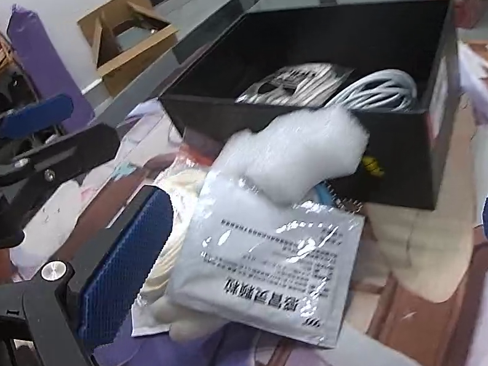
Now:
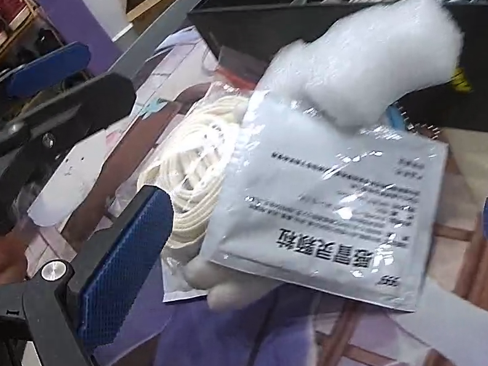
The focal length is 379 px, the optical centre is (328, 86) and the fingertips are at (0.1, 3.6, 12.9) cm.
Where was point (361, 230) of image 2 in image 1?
[290, 282]
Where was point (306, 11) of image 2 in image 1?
[253, 106]
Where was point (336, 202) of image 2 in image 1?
[271, 260]
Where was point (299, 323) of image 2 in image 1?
[243, 354]
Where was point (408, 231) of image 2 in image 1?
[328, 285]
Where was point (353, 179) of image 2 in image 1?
[285, 243]
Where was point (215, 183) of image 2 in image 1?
[177, 240]
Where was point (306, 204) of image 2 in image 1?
[247, 260]
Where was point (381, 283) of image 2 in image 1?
[306, 324]
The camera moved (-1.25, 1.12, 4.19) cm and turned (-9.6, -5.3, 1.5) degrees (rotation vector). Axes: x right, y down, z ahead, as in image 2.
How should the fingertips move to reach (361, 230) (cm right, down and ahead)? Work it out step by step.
In image 1: (290, 282)
Lens distortion: too large to triangulate
Estimated depth ≈ 13.1 cm
Right of the camera ≈ 1.2 cm
Down from the camera ≈ 5.2 cm
From the fingertips = (right, down, depth) - fingertips = (1.2, 5.2, 13.1) - (0.1, 3.6, 12.9) = (1.1, 1.6, 0.2) cm
Between the fingers? maybe
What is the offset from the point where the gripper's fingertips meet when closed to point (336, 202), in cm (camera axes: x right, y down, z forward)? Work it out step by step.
In image 1: (271, 260)
Lens distortion: too large to triangulate
Estimated depth ≈ 13.3 cm
Right of the camera = (x - centre x) · depth / focal length = (336 - 328) · 13.3 / 379 = 0.3 cm
Down from the camera = (y - centre y) · depth / focal length = (202 - 86) · 13.3 / 379 = 4.1 cm
From the fingertips = (right, down, depth) - fingertips = (0.3, 4.1, 13.3) - (0.1, 3.6, 12.9) = (0.2, 0.5, 0.4) cm
Between the fingers? yes
